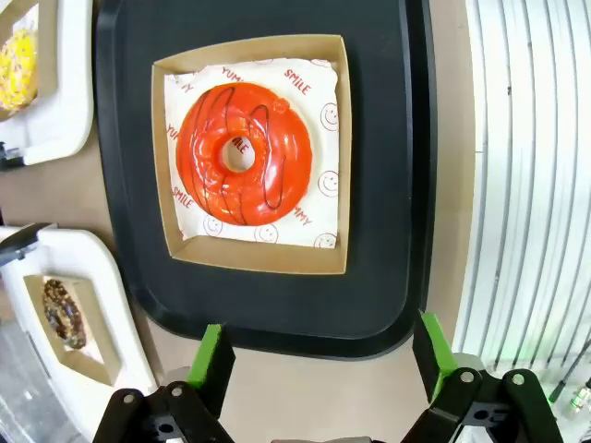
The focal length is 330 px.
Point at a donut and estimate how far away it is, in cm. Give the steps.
Position in the image: (255, 196)
Endpoints: (244, 83), (244, 225)
Span in the image = 225 - 83 = 142 px
Physical span ≈ 9.3 cm
Distance = focal length * physical span / span in the image = 330 * 9.3 / 142 = 21.6 cm
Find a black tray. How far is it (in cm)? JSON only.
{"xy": [355, 314], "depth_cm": 25.5}
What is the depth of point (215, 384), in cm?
11.0
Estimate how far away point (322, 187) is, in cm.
22.4
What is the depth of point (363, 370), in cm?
26.9
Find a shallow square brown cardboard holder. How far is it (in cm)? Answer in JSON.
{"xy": [224, 253], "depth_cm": 24.3}
